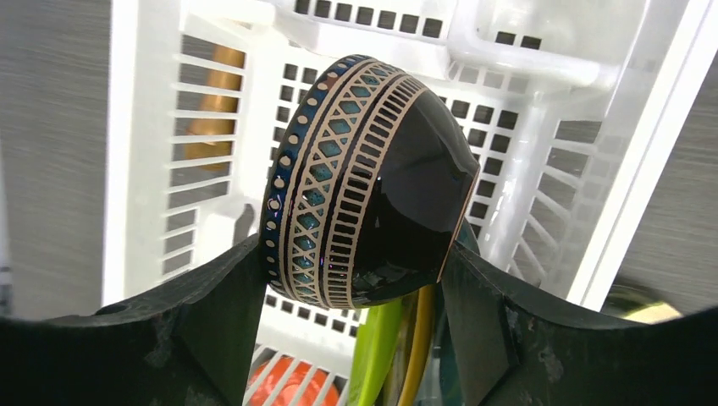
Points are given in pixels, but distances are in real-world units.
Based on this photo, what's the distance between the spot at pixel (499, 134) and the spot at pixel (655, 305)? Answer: 194 mm.
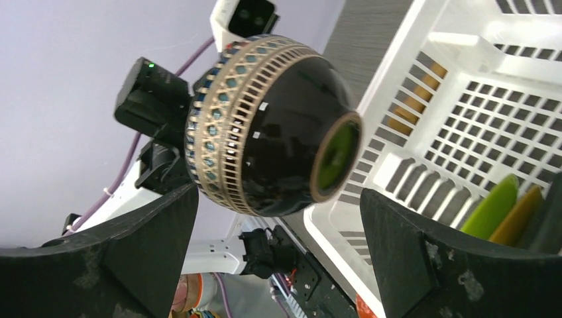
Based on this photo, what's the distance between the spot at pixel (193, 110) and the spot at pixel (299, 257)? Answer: 569 mm.
